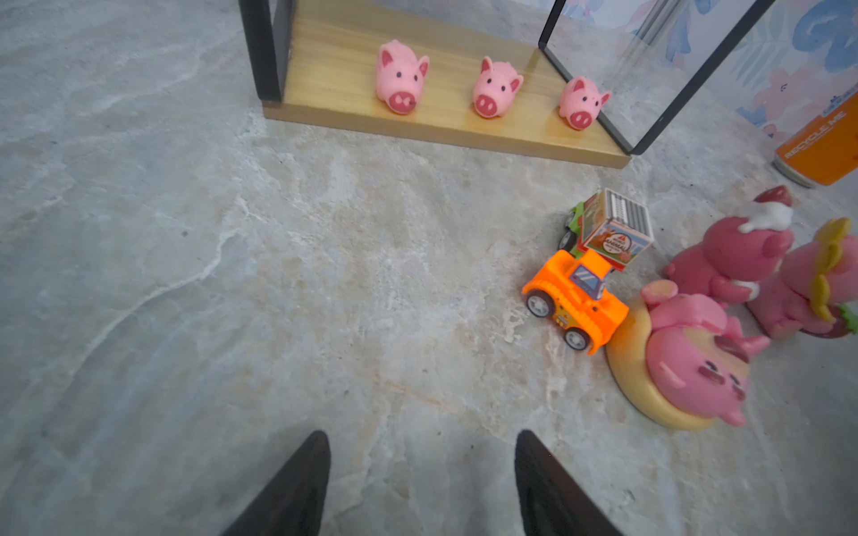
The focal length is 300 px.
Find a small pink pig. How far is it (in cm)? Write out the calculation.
Position in the image: (400, 71)
Opposite edges: (391, 109), (407, 46)
Size in pixels = √((407 − 391)² + (109 − 46)²) = 65 px
Actual size ≈ 4.0 cm
Distance from the camera = focal length × actual size ÷ size in pixels = 300 × 4.0 ÷ 65 = 18.5 cm
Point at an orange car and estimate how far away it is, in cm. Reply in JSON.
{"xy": [567, 295], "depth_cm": 14.0}
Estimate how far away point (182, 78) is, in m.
0.19
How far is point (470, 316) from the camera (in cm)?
14.4
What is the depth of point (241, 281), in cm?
12.6
